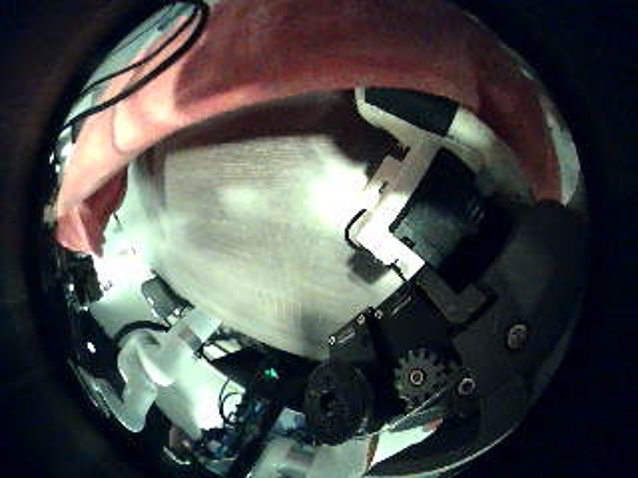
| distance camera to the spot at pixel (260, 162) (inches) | 4.0 |
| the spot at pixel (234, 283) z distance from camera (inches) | 6.7 |
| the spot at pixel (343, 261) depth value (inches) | 4.4 |
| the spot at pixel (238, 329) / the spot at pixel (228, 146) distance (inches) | 11.6 |
